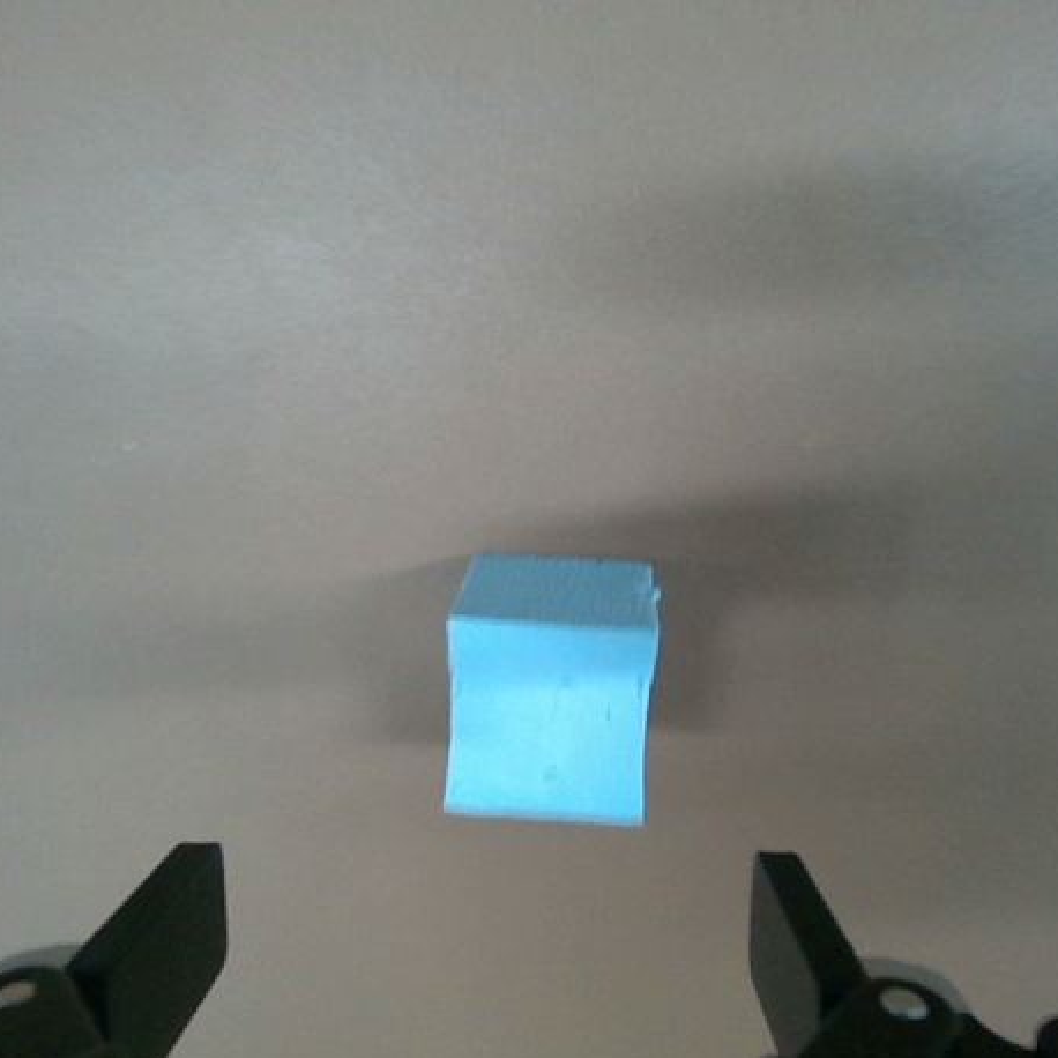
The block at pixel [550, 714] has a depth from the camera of 24.9 centimeters.
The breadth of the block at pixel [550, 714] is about 5.5 centimeters.
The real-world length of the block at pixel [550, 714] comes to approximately 8.0 centimeters.
